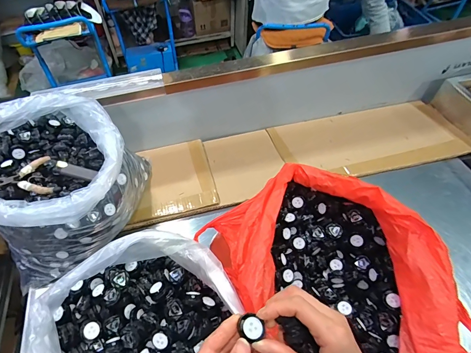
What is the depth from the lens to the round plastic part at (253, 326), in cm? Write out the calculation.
Opposite edges: (251, 313), (251, 343)
True size parallel to the image plane: about 3.1 cm
Size in the image = 343 - 313 = 30 px
Focal length: about 300 px
Distance = focal length * true size / size in the image = 300 * 3.1 / 30 = 31.0 cm
